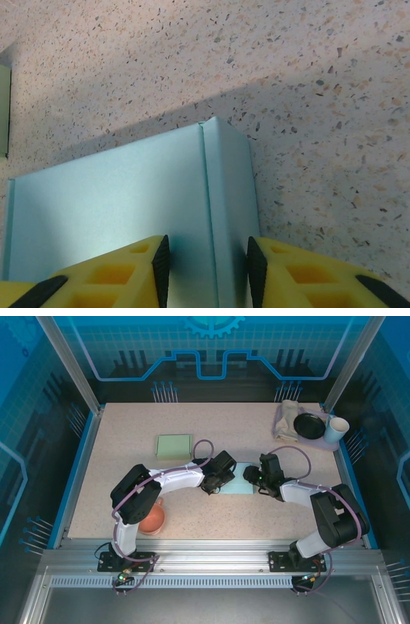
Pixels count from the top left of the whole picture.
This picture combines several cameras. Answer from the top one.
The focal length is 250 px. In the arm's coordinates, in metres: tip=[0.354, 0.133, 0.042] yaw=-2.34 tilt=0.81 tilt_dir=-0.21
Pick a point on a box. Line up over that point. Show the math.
Box: pixel (109, 192)
Spot straight below the gripper: (209, 250)
Gap right in the picture ≈ -0.050 m
Gap up in the picture ≈ 0.023 m
Picture right, in the arm's axes = (cos(yaw), sin(yaw)) = (cos(-2.34), sin(-2.34)) = (-0.696, -0.718)
Picture up, in the arm's axes = (-sin(yaw), cos(yaw)) = (0.718, -0.696)
Move = gap right · picture right + gap up · picture up = -0.050 · (-0.696, -0.718) + 0.023 · (0.718, -0.696) = (0.051, 0.020) m
Goal = tip + move = (0.354, 0.133) + (0.051, 0.020) = (0.405, 0.153) m
Length of the move = √(0.051² + 0.020²) = 0.055 m
Lined up before moving (within 0.02 m)? 0.055 ≥ 0.02, so no
